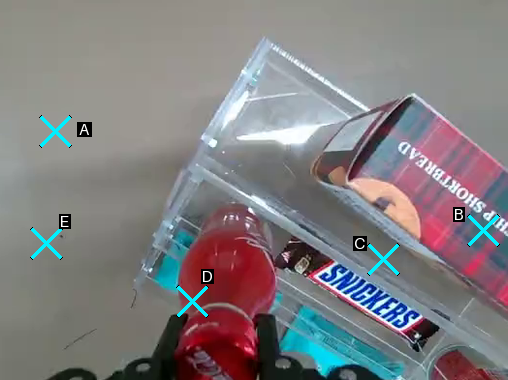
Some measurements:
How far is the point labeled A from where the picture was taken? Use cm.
35.9
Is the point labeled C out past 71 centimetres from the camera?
No
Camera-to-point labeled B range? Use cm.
13.9
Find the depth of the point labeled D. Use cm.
15.9
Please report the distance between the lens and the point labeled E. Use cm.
37.2
